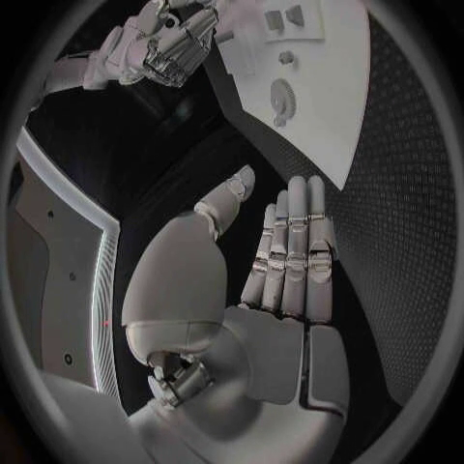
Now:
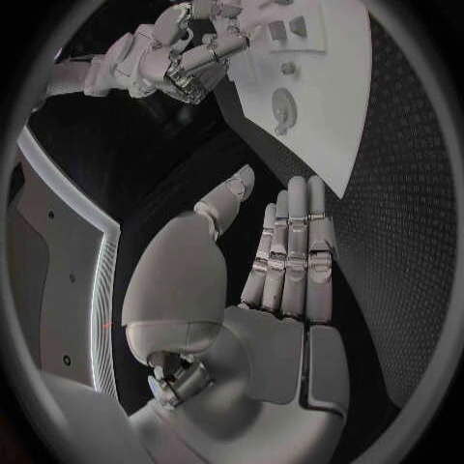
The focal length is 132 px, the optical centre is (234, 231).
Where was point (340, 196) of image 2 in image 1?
[340, 188]
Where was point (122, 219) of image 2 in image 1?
[121, 217]
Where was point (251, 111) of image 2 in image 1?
[250, 103]
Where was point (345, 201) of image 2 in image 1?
[345, 192]
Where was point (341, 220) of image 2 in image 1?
[342, 213]
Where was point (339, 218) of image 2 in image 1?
[339, 211]
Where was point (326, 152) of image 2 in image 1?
[325, 142]
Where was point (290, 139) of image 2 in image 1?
[289, 130]
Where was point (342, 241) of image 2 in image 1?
[342, 234]
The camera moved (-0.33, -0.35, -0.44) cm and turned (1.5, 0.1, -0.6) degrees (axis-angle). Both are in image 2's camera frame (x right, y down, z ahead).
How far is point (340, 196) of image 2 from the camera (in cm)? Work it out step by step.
Match in image 1: (340, 188)
Lens distortion: too large to triangulate
Estimated depth: about 17.5 cm
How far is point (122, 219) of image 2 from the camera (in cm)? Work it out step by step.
Match in image 1: (121, 217)
Lens distortion: too large to triangulate
Estimated depth: about 157.9 cm
